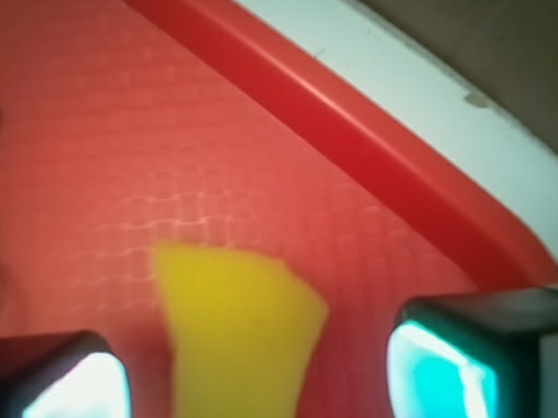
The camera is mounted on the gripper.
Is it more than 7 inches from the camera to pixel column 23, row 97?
No

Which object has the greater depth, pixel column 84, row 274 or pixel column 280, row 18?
Pixel column 280, row 18

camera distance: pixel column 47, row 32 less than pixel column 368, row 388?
No

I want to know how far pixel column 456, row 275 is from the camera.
4.7 inches

